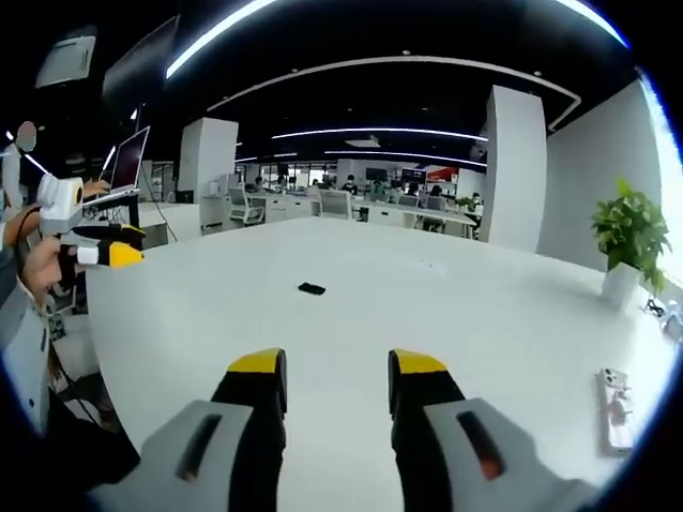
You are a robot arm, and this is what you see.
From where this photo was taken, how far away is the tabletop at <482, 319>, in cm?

29.6

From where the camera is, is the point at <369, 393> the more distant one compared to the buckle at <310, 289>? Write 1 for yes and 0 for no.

0

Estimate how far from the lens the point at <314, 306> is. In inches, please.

12.7

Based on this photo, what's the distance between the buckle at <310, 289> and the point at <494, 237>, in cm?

280.4

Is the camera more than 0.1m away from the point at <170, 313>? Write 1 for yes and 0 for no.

1

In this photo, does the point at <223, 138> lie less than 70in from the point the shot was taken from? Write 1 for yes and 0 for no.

0

